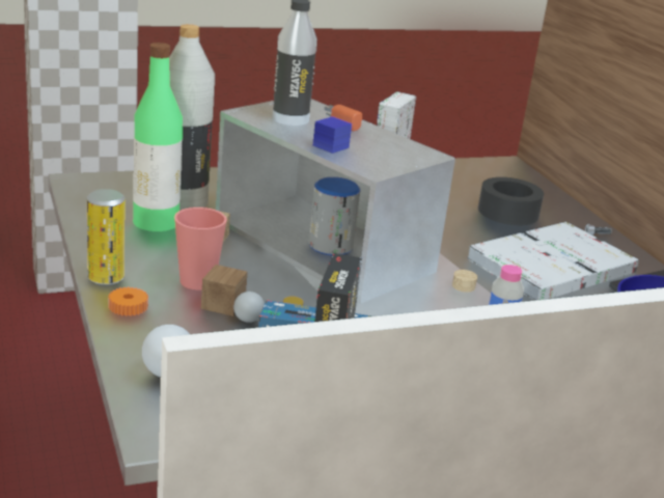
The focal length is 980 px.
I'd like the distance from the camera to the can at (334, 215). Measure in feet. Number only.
5.1
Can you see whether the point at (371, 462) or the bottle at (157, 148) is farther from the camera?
bottle at (157, 148)
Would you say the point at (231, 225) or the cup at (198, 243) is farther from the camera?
point at (231, 225)
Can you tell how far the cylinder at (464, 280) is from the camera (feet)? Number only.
5.0
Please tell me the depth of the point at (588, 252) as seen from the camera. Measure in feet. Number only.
5.4
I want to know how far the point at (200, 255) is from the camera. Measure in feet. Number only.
4.7
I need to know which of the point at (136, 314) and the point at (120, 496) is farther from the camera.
point at (120, 496)
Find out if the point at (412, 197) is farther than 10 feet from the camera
no
